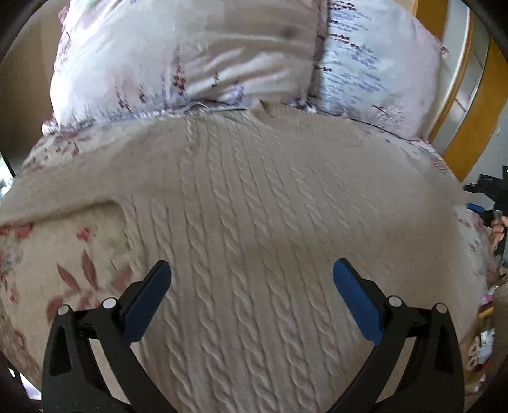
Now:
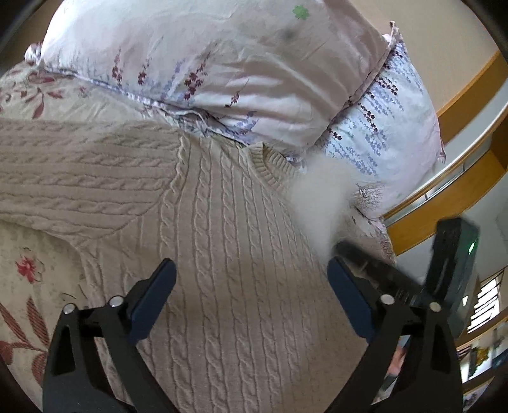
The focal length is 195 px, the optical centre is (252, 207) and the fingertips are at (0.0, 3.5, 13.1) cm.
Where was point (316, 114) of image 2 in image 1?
[290, 57]
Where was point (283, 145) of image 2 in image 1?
[278, 95]
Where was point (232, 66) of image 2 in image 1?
[199, 57]
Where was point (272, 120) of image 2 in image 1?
[255, 79]
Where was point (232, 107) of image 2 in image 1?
[218, 84]
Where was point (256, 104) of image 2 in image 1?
[235, 73]
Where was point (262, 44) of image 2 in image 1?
[209, 31]
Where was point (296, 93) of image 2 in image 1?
[262, 50]
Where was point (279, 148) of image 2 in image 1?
[276, 99]
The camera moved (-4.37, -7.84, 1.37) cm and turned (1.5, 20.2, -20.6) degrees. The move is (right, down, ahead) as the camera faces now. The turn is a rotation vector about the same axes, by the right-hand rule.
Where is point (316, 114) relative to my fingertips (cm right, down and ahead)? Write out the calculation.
Match in image 1: (290, 57)
Lens distortion: too large to triangulate
Depth ~ 27.3 cm
Right of the camera ~ 10.0 cm
Down from the camera ~ -14.8 cm
Offset = (right, down, depth) - fingertips = (10.0, -14.8, 27.3) - (0.0, 3.5, 13.1) = (10.0, -18.3, 14.2) cm
If I closed now, would that point be between the fingertips? no
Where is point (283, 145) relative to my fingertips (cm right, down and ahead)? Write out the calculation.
Match in image 1: (278, 95)
Lens distortion: too large to triangulate
Depth ~ 28.6 cm
Right of the camera ~ 4.7 cm
Down from the camera ~ -9.4 cm
Offset = (right, down, depth) - fingertips = (4.7, -9.4, 28.6) - (0.0, 3.5, 13.1) = (4.7, -12.9, 15.5) cm
If I closed now, would that point be between the fingertips? no
